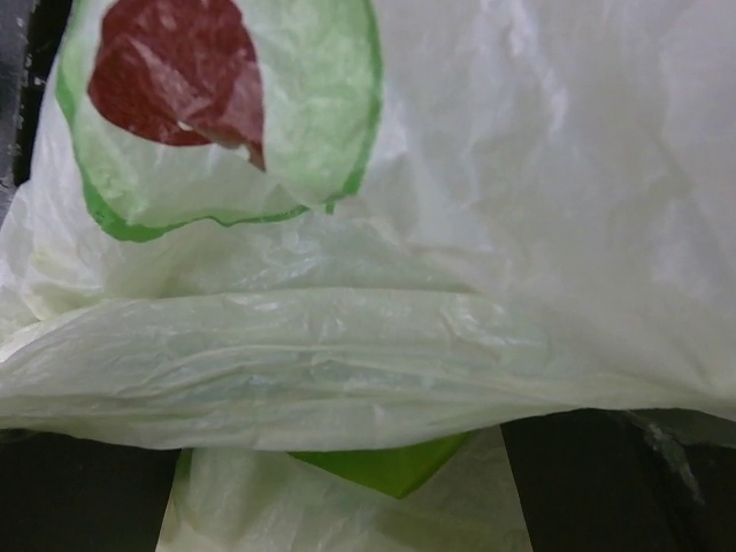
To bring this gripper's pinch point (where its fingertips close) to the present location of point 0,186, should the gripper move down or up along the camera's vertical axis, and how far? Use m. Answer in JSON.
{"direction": "up", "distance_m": 0.034}

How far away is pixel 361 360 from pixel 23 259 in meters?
0.062

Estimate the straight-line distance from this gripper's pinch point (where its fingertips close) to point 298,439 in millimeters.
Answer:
69

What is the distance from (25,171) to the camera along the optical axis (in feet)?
0.278

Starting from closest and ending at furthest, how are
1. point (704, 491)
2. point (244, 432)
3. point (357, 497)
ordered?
point (704, 491) < point (244, 432) < point (357, 497)

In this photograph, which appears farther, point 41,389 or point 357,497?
point 357,497

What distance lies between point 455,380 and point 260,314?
3.3cm

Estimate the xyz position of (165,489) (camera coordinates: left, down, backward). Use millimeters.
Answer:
(48, 50, -114)

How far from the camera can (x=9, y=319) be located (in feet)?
0.290

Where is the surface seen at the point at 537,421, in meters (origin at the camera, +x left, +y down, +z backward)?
(-0.037, 0.032, -0.110)

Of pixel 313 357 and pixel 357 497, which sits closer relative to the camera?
pixel 313 357

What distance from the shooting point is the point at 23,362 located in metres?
0.076

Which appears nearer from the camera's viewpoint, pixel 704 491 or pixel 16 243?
pixel 704 491

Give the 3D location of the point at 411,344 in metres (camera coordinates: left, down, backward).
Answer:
(-0.007, 0.011, -0.079)

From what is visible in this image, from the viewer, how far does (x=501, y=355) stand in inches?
3.16

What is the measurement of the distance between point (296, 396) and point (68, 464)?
0.037m

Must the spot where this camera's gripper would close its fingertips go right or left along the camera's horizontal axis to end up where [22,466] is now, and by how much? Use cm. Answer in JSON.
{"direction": "left", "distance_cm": 3.9}

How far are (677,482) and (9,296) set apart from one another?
0.110 metres

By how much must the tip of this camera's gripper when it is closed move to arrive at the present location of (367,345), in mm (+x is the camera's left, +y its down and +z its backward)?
(-7, -7, 70)

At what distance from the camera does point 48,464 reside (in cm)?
7.1

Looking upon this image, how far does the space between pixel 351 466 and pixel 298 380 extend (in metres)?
0.048

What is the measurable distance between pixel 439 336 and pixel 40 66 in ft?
0.249

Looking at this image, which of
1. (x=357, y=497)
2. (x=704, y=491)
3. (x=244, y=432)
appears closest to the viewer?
(x=704, y=491)

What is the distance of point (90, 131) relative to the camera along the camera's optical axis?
0.239 ft

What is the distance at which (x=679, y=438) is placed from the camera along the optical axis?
2.65 inches

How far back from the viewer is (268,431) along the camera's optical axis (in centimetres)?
8.0

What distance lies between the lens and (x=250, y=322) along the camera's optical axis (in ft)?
0.259
